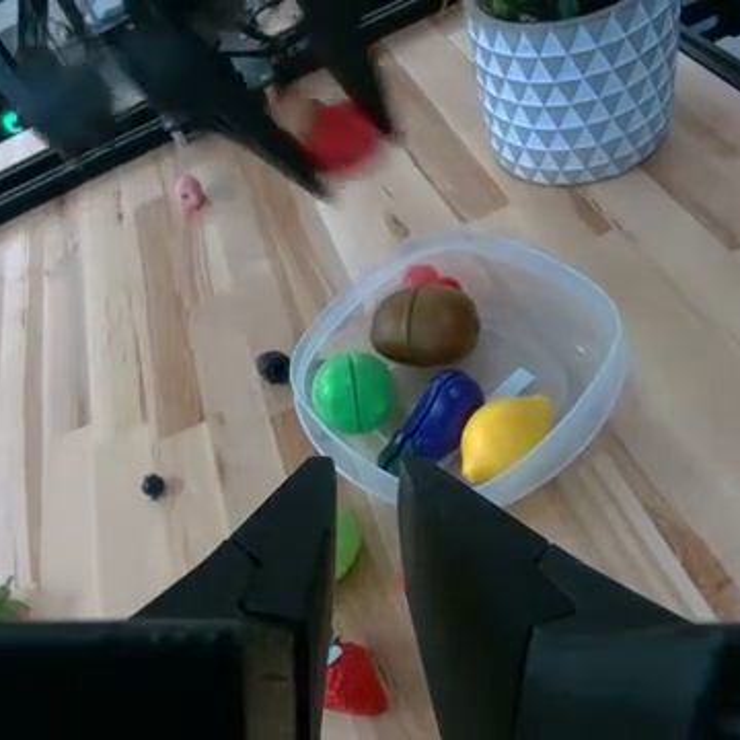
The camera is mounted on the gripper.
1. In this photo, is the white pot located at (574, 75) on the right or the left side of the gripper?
Right
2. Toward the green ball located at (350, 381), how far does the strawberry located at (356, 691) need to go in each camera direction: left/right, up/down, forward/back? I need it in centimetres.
0.0 cm left, 14.7 cm up, 6.2 cm forward
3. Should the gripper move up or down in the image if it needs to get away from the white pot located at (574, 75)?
Down
